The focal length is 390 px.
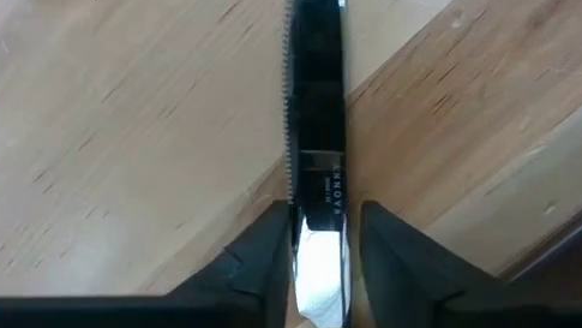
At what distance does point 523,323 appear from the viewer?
1.60 inches

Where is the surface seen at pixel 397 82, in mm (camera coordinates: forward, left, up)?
(78, -22, 16)

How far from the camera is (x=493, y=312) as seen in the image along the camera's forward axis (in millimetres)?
47

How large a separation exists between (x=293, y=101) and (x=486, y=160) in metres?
0.046

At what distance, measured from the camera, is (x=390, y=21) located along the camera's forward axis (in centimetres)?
7.3

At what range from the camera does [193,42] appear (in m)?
0.077

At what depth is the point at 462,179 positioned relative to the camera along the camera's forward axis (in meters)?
0.088

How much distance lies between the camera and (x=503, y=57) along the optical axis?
7.8 centimetres

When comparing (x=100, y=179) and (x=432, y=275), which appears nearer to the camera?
(x=432, y=275)

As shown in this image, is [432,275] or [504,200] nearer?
[432,275]

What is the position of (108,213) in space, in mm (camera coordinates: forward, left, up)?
(93, 43, -12)

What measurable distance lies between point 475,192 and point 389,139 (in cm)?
2.6

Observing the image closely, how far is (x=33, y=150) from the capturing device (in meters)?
0.087

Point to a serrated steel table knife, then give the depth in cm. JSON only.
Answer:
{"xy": [316, 91], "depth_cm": 7.9}

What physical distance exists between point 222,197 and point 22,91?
0.156 feet

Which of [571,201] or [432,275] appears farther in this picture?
[571,201]

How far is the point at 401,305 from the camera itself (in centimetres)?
7.4
